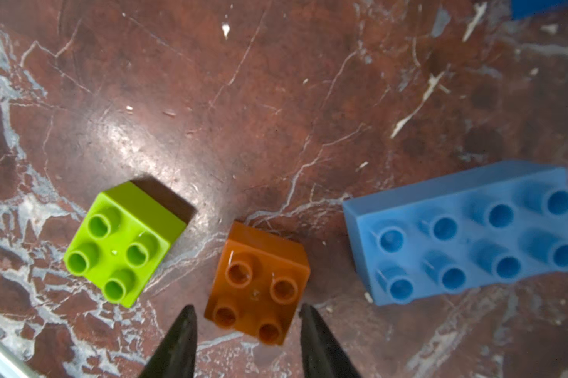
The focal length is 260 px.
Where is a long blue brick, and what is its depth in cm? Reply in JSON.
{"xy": [461, 231], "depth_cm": 8.4}
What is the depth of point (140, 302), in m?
0.121
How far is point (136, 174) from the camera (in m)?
0.112
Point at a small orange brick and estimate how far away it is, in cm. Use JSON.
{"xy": [257, 282], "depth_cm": 9.2}
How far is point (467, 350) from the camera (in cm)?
11.0
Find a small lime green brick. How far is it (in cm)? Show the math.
Pixel: (121, 241)
Opposite edges: (85, 218), (157, 266)
Apparent span = √((157 − 85)² + (266 − 218)²) = 87 px
True span ≈ 3.0 cm
Distance from the camera = focal length × true span / apparent span = 260 × 3.0 / 87 = 9.0 cm
